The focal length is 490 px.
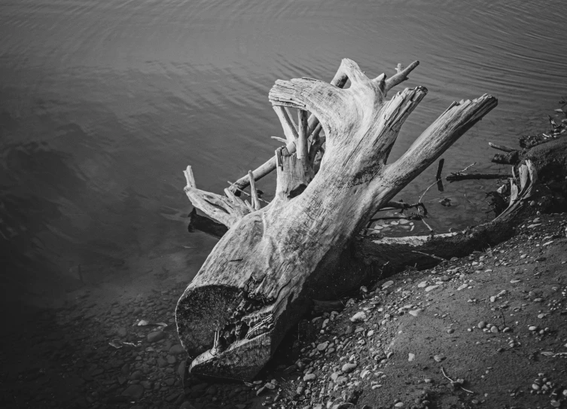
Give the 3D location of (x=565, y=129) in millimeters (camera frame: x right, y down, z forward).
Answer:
(4770, -1259, 8234)

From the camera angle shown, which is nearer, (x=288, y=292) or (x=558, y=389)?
(x=558, y=389)

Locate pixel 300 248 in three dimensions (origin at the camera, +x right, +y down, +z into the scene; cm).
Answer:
(17, 42, 466)

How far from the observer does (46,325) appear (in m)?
5.58

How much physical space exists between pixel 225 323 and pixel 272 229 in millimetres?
1016

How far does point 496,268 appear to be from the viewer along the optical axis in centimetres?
479

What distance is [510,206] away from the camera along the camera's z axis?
18.5ft

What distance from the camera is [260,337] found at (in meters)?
4.35

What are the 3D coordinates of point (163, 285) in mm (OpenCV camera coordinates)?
(-1477, 1004, 6016)

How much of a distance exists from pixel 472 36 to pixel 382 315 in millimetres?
11768

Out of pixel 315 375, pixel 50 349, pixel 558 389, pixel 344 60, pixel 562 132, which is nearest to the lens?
pixel 558 389

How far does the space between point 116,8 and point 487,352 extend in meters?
14.9

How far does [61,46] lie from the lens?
509 inches

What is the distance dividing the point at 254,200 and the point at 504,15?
41.6ft

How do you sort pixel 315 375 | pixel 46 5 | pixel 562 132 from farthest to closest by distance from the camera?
pixel 46 5 → pixel 562 132 → pixel 315 375

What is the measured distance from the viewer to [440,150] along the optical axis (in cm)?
526

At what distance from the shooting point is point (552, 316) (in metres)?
3.83

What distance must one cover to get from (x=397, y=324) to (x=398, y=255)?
3.48 ft

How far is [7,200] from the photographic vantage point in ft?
25.9

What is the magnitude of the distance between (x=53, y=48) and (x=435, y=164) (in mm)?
10339

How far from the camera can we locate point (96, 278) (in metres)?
6.34

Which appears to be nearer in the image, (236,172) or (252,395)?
(252,395)

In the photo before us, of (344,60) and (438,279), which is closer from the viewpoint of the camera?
(438,279)
